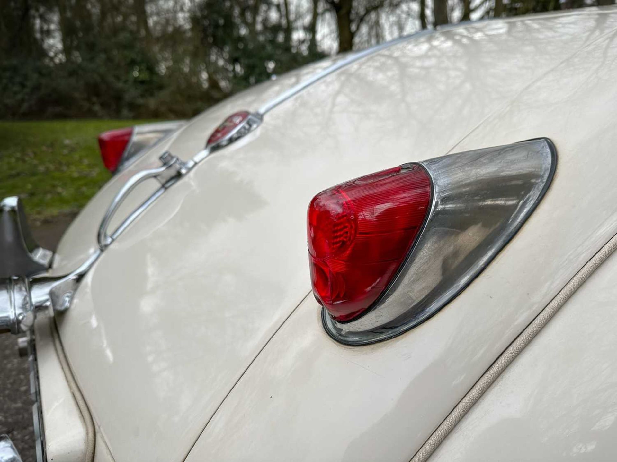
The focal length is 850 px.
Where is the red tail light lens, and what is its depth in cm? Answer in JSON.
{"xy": [364, 236], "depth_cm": 45.8}
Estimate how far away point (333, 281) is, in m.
0.471
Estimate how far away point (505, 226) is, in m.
0.468
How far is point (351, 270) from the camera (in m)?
0.465
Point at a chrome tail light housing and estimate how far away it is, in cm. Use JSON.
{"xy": [453, 234], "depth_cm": 46.5}
